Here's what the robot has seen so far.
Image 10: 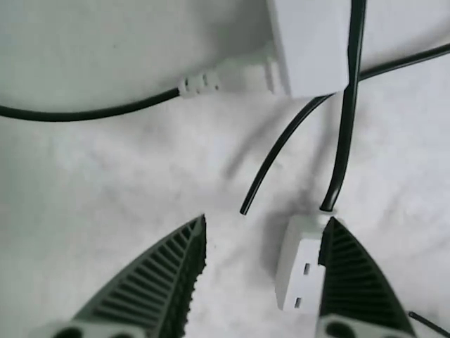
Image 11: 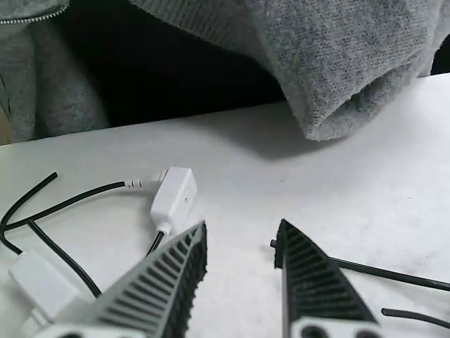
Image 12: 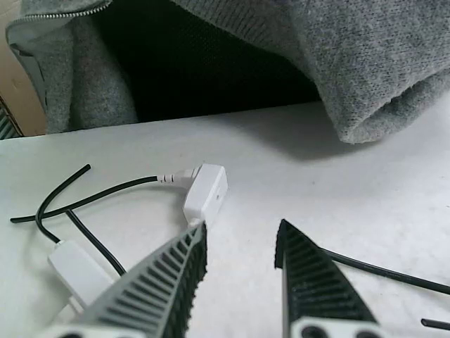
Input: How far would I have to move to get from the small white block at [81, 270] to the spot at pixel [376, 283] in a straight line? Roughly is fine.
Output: about 0.18 m
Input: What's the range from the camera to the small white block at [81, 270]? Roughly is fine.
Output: about 0.19 m
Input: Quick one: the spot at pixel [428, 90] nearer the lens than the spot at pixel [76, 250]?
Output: nope
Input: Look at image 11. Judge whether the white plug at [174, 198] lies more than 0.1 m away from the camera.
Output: yep
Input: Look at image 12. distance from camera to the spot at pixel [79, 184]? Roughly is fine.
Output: about 0.29 m
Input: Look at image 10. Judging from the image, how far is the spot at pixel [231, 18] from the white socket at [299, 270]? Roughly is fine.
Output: about 0.12 m
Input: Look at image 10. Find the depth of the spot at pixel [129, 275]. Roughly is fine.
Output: about 0.09 m
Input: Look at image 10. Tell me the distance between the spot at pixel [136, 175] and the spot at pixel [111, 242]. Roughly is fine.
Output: about 0.05 m
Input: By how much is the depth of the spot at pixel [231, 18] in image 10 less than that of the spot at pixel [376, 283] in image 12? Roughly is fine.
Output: 0.07 m
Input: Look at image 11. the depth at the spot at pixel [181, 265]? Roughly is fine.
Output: about 0.10 m
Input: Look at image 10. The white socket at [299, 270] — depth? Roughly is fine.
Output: about 0.16 m
